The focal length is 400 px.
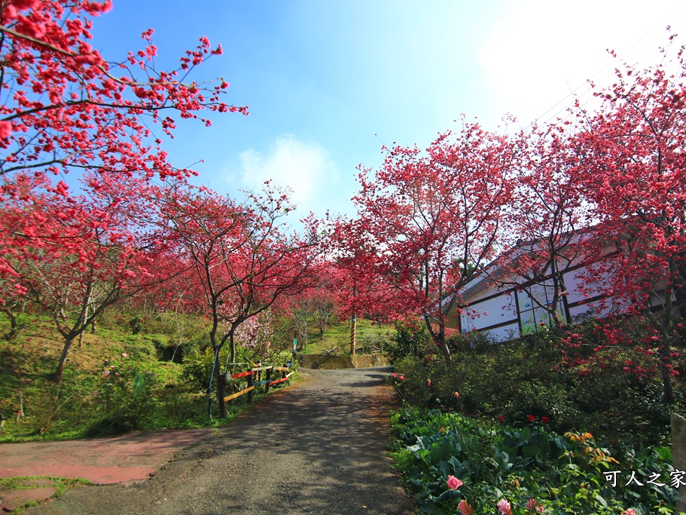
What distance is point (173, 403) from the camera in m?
9.16

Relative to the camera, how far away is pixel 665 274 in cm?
662

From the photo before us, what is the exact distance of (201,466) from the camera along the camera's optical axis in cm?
597

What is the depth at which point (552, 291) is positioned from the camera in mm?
15174

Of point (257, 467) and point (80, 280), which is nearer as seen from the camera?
point (257, 467)

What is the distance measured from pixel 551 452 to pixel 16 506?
6.18m

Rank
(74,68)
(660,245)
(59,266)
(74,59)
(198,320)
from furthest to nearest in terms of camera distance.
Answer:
(198,320), (59,266), (660,245), (74,68), (74,59)

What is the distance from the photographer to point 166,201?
28.4ft

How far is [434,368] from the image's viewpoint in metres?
10.8

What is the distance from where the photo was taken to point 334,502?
4723 mm

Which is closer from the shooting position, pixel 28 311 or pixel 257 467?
pixel 257 467

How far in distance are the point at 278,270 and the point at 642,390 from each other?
801 centimetres

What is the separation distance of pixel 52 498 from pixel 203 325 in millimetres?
12173

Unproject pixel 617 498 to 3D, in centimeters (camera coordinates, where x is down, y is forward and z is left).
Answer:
(233, 383, -267)

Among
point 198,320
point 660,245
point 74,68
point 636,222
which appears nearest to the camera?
point 74,68

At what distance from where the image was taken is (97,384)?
10.3 meters

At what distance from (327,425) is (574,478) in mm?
5177

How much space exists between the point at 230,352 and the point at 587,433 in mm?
8583

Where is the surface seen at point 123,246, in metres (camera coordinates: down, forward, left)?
(-0.19, 7.67, 4.08)

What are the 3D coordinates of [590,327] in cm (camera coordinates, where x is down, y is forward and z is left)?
(184, 1038, -651)

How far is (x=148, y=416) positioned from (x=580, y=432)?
25.9 ft

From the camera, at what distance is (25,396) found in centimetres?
920
